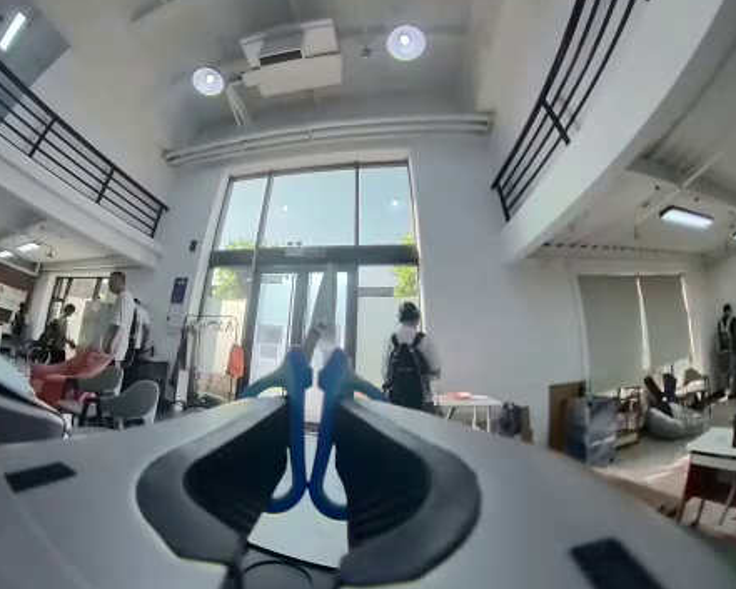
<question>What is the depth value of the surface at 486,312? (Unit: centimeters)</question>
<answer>325.1 cm</answer>
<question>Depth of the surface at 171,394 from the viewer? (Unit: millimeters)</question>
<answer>2894 mm</answer>
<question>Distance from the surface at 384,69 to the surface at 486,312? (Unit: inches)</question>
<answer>169.2 in</answer>
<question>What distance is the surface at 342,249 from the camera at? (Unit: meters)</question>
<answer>3.787 m</answer>
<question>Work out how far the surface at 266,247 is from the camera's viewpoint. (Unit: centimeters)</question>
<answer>383.0 cm</answer>
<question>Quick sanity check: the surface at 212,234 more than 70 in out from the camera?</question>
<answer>Yep</answer>
